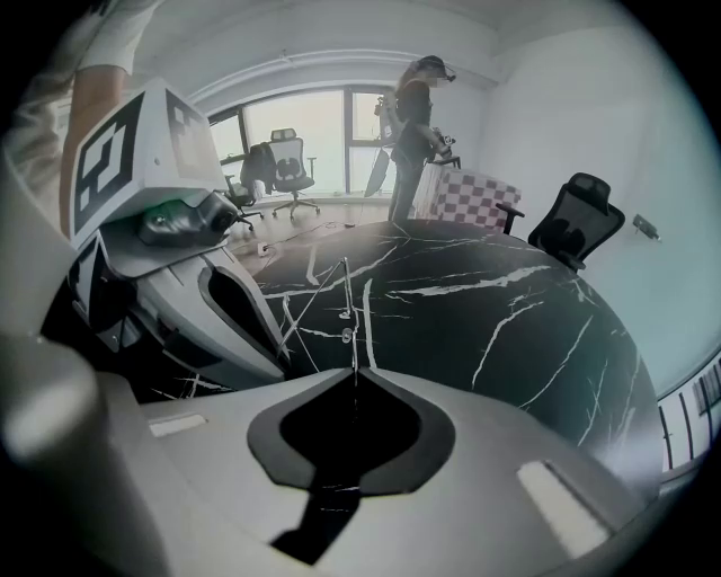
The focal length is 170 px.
Need depth of the person at [414, 135] from the camera.
Approximately 0.96 m

how far pixel [284, 135] from pixel [461, 346]
Approximately 3.11 m

